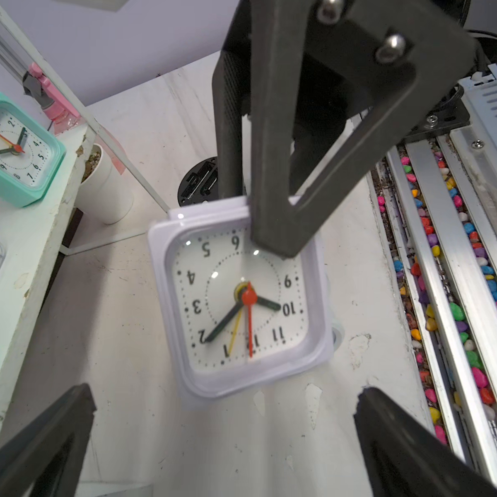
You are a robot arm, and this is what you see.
<question>Left or right of the claw is the mint-green clock near column 3, row 150? Reply in plain English.</question>
<answer>The lateral correction needed for the mint-green clock near column 3, row 150 is to the left.</answer>
<question>How far forward must the end effector still travel before its fingertips come level with the mint-green clock near column 3, row 150? Round it. Reply in plain English.</question>
<answer>Depth-wise, along the approach, the mint-green clock near column 3, row 150 lies in front of the fingers by 16 cm.</answer>
